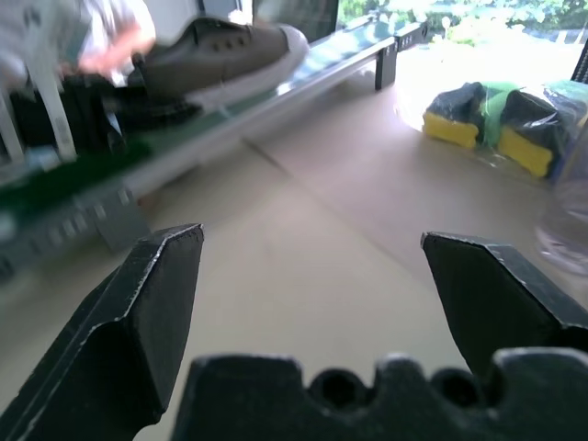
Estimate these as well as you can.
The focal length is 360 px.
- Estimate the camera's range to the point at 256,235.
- Its depth is about 34.2 centimeters.
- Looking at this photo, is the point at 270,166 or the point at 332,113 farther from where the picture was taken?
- The more distant is the point at 332,113.
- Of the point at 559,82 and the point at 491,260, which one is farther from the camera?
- The point at 559,82, I'd say.
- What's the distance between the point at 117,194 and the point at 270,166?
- Straight line: 18.4 centimeters.
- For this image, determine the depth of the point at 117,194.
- About 30.2 centimeters.
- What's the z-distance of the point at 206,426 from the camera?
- The camera is 4.2 centimeters from the point at 206,426.
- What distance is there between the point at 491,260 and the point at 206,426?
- That's roughly 6.0 centimeters.
